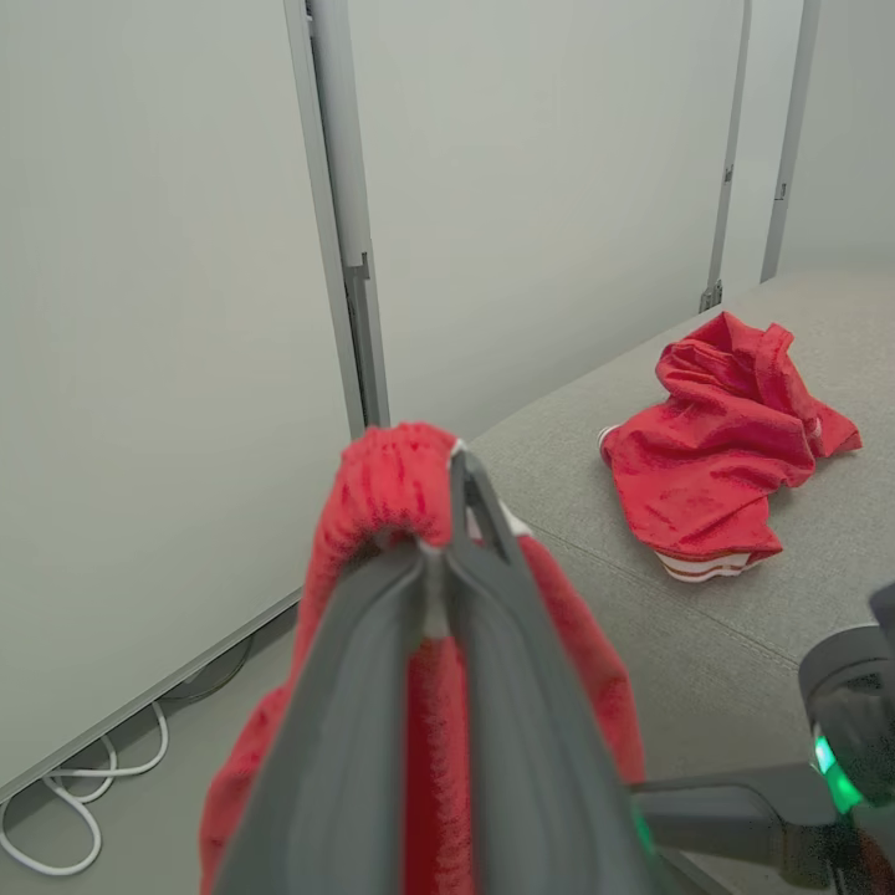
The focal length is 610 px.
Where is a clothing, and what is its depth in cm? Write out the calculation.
Position in the image: (729, 439)
Edges: (626, 516), (807, 391)
Apparent size = √((807 − 626)² + (516 − 391)²) = 220 px
Physical size ≈ 16.8 cm
Distance = focal length × physical size / apparent size = 610 × 16.8 / 220 = 46.6 cm
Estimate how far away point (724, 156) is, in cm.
139.3
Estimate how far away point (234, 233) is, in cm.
63.2
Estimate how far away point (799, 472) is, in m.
0.45
